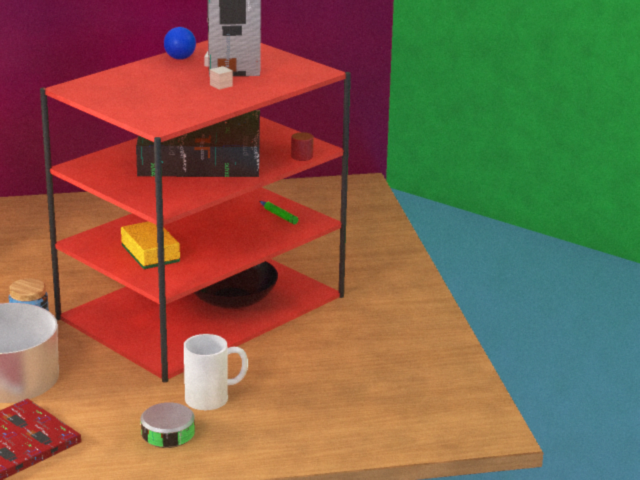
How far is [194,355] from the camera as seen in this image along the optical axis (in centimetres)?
240.7

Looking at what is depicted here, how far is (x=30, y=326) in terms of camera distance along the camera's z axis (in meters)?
2.575

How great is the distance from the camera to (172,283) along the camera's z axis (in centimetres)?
251.5

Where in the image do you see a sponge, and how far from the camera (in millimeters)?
(145,244), 2563 millimeters

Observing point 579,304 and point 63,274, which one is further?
point 579,304

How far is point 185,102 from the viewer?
8.104 ft

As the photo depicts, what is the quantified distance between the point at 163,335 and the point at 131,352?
13.3 cm

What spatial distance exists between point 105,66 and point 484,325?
1494mm

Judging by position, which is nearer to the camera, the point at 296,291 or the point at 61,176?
the point at 61,176

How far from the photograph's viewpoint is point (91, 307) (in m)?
2.732

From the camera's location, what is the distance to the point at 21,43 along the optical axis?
303.3 centimetres

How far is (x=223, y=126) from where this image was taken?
102.80 inches

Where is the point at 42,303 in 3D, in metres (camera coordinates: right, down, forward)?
(-0.481, 0.110, 2.606)

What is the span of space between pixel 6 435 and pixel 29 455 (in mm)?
70

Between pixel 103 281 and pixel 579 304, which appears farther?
pixel 579 304

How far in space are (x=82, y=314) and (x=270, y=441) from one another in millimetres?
519

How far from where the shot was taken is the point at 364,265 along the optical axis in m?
2.920

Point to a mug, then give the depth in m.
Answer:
(209, 371), 2.418 m

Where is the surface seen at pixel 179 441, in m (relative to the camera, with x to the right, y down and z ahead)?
(-0.219, 0.315, 2.347)
